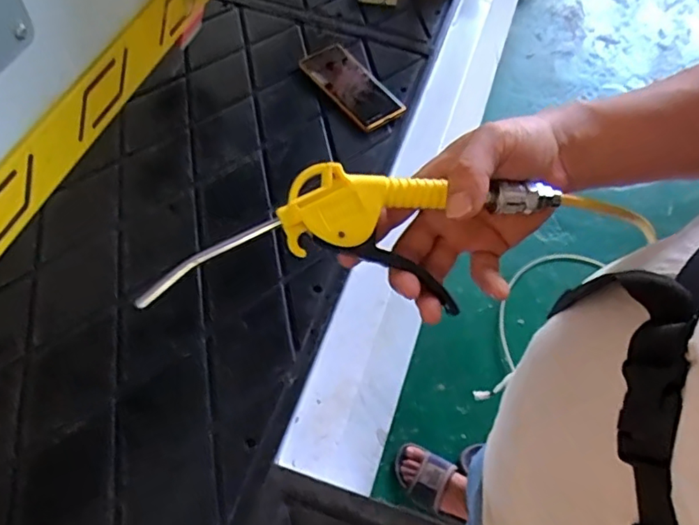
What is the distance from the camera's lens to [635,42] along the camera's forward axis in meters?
2.34

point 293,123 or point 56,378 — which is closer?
point 56,378

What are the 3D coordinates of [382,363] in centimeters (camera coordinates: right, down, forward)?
(4.0, 12.2, 66.8)

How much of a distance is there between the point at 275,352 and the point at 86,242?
266 mm

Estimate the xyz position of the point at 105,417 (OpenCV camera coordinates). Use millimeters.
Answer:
(-242, 154, 546)

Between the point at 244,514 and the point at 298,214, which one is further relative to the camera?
the point at 244,514

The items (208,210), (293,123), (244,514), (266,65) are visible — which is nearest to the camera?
(244,514)

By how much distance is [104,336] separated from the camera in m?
0.59

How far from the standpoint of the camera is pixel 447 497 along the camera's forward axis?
1279 mm

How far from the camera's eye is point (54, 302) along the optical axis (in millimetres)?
603

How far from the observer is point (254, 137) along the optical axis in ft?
2.44

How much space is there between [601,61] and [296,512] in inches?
91.18

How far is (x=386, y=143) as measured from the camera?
75.9cm

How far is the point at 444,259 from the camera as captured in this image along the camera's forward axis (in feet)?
1.26

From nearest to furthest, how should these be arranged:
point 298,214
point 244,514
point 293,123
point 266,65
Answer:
point 298,214, point 244,514, point 293,123, point 266,65

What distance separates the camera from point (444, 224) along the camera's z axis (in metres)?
0.39

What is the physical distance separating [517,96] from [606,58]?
503mm

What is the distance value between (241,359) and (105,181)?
0.958ft

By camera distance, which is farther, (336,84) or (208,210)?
(336,84)

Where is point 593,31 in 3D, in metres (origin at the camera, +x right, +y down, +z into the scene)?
(1.041, -0.988, 2.350)

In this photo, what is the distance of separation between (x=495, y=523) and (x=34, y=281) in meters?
0.53

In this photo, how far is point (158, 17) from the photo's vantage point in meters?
0.45

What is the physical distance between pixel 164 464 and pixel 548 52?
2.26 metres
